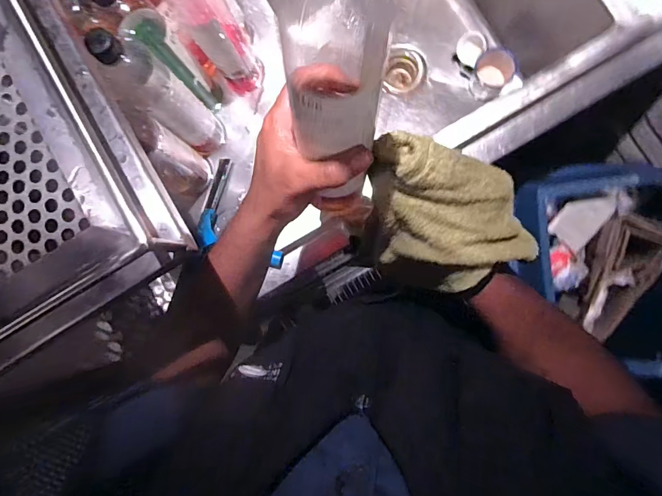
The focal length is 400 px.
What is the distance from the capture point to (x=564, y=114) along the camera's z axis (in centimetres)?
60.2

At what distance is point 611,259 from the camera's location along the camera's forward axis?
67.4 centimetres

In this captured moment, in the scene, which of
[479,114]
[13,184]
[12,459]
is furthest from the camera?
[479,114]

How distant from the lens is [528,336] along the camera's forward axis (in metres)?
0.372

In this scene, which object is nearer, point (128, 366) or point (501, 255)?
point (501, 255)

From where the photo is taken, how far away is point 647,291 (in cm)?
66.6

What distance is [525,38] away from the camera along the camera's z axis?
0.888 meters

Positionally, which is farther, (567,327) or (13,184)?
(567,327)

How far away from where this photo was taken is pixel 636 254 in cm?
68.2

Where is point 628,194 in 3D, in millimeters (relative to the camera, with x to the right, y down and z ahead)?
(568, -102, 763)

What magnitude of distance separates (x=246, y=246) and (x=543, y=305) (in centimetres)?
27.8

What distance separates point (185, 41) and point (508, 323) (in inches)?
21.93

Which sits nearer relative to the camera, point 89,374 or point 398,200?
point 398,200

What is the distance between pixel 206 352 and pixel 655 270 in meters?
0.707

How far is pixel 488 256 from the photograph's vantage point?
0.343 meters

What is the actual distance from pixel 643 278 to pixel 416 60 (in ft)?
2.104

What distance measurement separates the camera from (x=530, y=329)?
0.371 metres

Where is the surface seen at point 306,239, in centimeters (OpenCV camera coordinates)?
(-4.0, -1.4, 64.2)

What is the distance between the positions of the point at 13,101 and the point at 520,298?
0.436 metres

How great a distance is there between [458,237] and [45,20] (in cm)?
34.2

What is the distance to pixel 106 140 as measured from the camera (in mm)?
266

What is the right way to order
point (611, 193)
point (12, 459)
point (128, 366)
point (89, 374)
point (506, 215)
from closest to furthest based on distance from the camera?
point (506, 215), point (12, 459), point (89, 374), point (128, 366), point (611, 193)

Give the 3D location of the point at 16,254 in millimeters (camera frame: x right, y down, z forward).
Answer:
(-217, 5, 276)
